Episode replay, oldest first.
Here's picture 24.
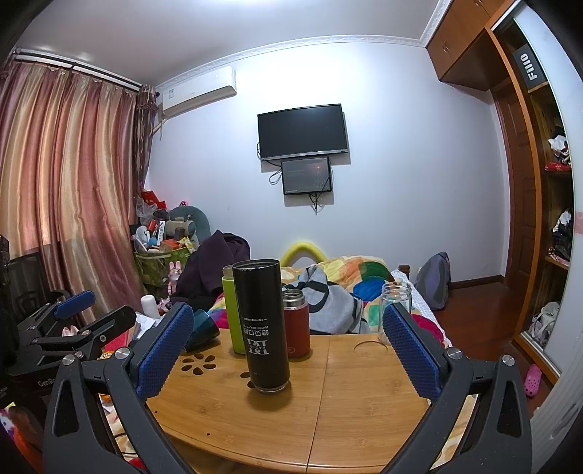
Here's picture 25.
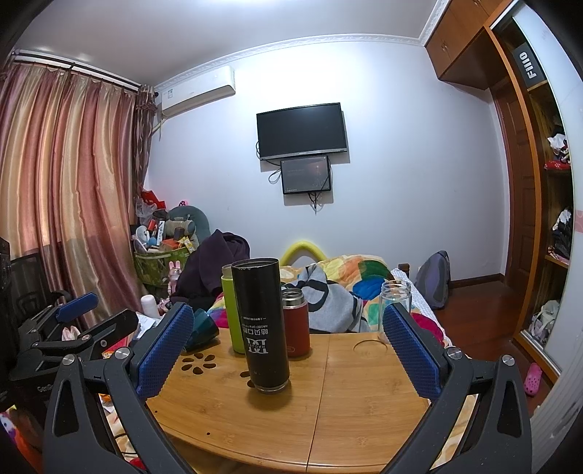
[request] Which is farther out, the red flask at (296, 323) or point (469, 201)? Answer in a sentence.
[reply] Point (469, 201) is the more distant one.
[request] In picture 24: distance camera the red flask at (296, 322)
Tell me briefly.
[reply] 380 millimetres or so.
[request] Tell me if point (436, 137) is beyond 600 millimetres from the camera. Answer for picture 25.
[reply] yes
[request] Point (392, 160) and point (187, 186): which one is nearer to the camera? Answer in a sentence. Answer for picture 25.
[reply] Pretty sure it's point (392, 160).
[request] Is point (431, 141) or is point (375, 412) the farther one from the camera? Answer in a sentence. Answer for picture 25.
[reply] Point (431, 141) is further away.
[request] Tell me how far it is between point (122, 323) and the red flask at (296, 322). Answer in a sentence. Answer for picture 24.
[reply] It comes to 301 millimetres.
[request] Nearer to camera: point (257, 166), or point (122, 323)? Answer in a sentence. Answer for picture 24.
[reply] Point (122, 323) is nearer.
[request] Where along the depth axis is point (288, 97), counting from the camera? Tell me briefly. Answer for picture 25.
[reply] Approximately 1699 millimetres.
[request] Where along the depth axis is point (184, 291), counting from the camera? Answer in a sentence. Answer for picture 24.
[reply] I'd estimate 1122 millimetres.
